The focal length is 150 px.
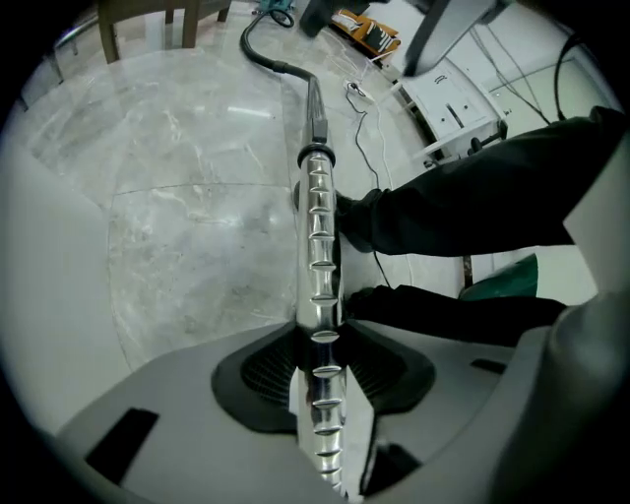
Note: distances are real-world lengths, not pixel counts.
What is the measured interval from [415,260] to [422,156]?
1.07 meters

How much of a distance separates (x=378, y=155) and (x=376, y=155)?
0.02 m

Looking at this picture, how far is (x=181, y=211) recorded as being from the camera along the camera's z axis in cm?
21.4

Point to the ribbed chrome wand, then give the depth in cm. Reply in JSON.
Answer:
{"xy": [320, 255], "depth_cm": 10.2}

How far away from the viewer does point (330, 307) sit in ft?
0.31

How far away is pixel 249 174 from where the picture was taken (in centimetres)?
29.0

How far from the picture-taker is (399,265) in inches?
20.70

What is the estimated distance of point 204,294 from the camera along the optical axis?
0.22 m

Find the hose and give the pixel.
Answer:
(250, 52)

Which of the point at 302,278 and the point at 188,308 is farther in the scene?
the point at 188,308

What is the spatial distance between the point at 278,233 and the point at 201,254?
155mm

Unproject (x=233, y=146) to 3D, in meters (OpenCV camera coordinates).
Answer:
(-0.195, -0.244, 0.274)

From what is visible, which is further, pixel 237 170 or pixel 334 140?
pixel 334 140

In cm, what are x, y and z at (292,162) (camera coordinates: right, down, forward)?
(-6.6, -23.0, 34.8)

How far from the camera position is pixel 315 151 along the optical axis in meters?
0.12

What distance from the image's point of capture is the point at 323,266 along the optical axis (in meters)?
0.10

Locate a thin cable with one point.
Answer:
(360, 137)

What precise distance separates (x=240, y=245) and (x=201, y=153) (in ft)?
0.75

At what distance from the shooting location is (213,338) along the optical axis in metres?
0.22

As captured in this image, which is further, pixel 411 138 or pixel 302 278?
pixel 411 138
